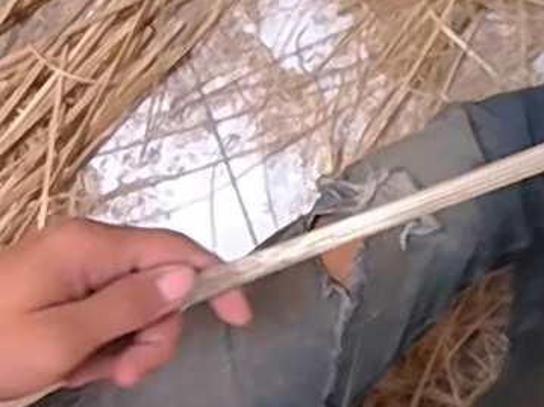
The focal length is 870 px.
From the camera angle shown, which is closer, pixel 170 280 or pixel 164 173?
pixel 170 280

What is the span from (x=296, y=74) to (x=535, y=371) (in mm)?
490

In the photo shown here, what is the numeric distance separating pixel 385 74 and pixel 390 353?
19.63 inches

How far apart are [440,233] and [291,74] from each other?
1.576ft

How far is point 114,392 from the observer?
1.751ft

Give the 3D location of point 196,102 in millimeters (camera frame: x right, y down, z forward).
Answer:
(-87, -115, 991)

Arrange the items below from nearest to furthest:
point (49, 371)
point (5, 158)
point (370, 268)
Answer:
point (49, 371) → point (370, 268) → point (5, 158)

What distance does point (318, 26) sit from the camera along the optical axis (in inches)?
40.82

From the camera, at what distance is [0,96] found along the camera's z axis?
0.941 m

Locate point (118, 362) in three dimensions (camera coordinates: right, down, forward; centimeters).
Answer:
(-6.7, 7.0, 37.5)

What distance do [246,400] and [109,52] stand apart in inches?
22.17

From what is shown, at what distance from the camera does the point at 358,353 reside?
22.39 inches

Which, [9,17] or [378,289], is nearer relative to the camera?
[378,289]

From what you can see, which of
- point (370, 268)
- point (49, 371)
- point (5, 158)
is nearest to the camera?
point (49, 371)

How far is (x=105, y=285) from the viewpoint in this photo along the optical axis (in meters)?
0.366

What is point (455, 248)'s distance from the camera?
584 mm

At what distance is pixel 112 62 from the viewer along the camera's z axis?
974mm

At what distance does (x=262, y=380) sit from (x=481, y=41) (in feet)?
2.065

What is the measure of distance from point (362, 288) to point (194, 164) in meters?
0.444

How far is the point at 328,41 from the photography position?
1.032 metres

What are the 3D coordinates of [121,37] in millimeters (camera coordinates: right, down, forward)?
(-171, -189, 986)

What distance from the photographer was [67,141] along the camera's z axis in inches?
37.02
